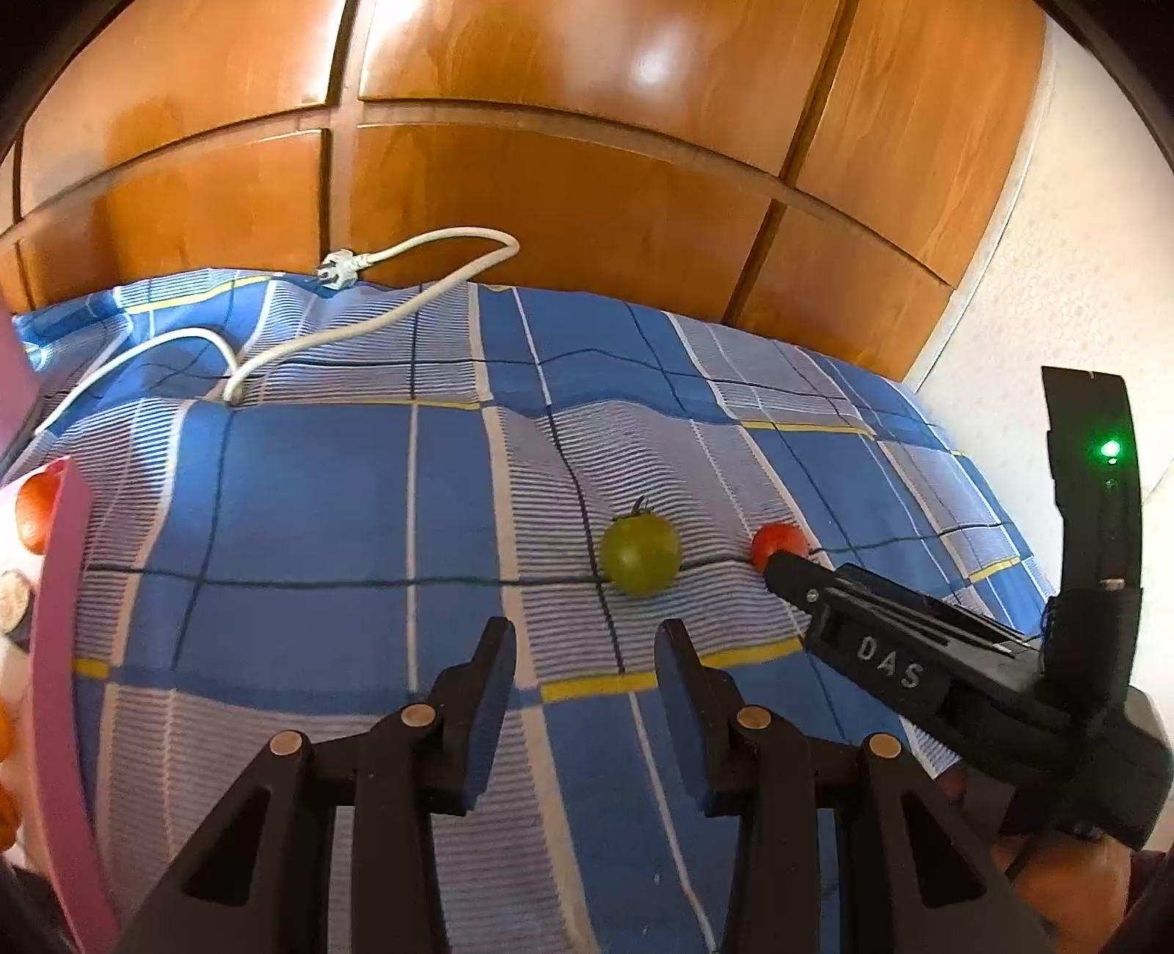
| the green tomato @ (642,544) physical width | 3 cm |
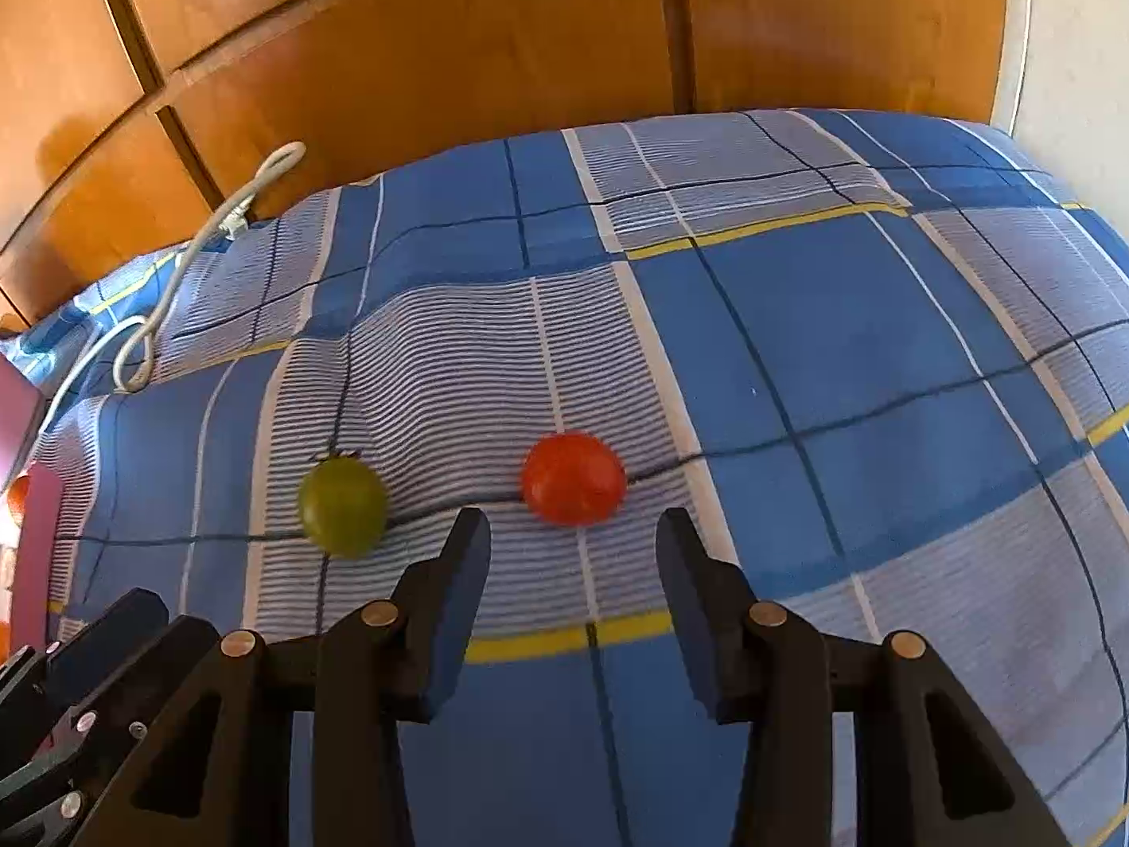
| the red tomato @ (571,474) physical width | 3 cm |
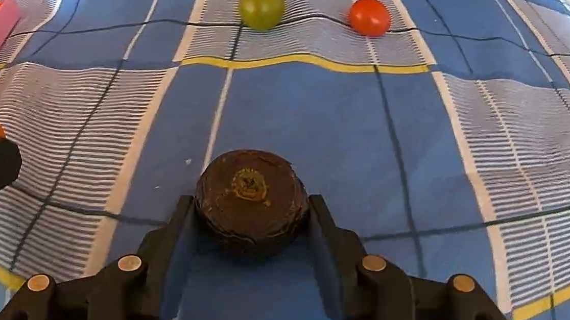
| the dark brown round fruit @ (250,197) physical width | 4 cm |
